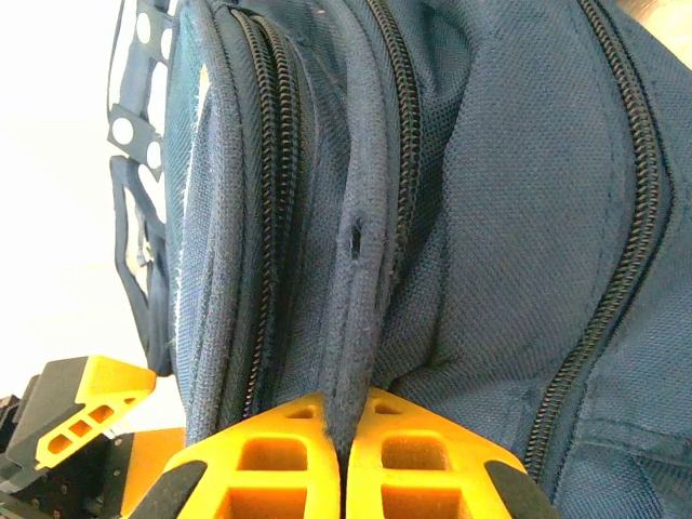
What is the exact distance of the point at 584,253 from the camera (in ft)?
0.303

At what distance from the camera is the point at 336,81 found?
0.086 m

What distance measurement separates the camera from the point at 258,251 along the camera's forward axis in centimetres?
8.4

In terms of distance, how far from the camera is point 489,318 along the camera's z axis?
94 mm

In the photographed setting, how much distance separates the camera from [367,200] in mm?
72

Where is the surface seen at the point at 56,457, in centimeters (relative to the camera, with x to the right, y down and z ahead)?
(-14.9, 10.5, 21.9)

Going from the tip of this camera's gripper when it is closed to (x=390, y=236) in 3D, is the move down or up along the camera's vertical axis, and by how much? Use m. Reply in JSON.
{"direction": "up", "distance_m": 0.037}

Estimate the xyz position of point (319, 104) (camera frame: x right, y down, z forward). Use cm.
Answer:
(-0.5, -3.1, 8.5)

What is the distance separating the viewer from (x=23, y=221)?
62.6cm

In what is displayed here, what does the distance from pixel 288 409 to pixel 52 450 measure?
209 mm

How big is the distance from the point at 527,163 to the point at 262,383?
7.3 cm

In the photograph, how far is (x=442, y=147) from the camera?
0.287ft

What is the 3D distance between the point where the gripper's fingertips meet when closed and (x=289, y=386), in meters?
0.014

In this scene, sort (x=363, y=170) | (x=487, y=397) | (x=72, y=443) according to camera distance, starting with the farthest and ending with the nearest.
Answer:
(x=72, y=443), (x=487, y=397), (x=363, y=170)

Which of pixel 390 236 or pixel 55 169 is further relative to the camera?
pixel 55 169

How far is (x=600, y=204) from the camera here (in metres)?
0.090

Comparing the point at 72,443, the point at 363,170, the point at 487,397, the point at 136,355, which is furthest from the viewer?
the point at 136,355

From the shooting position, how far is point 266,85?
0.081 meters

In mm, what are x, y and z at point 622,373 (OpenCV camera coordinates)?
(70, 29, 106)

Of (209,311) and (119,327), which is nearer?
(209,311)

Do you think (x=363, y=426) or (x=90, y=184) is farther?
(x=90, y=184)

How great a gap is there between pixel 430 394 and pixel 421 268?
3.3 centimetres

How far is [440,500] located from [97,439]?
0.304 metres

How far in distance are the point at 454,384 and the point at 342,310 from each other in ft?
0.144

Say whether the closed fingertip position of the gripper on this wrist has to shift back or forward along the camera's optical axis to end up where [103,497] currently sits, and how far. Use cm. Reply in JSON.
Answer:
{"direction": "forward", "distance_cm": 17.4}

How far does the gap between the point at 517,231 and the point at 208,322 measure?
65mm

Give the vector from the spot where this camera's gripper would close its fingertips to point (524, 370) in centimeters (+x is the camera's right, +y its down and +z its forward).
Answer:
(4.3, -0.7, 0.8)
